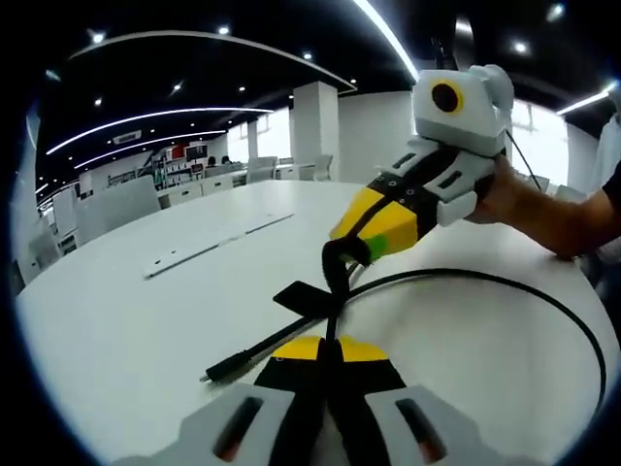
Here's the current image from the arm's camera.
What's the camera's distance to the surface at (389, 223) in centimetres? Roughly is fine. Answer: 11cm
Is it the case that the surface at (252, 132) lies farther from the camera than the surface at (323, 132)? Answer: yep
Hey, which is nearer the camera, the surface at (288, 310) or the surface at (281, 95)? Answer: the surface at (288, 310)
Next: depth of the surface at (310, 188) minus depth of the surface at (394, 225). Measure in centimetres. Roughly is fine. Answer: 56cm
Quick check: how far is the surface at (323, 132) from the surface at (389, 223) in centimetres? Roughly is fine. Answer: 442cm
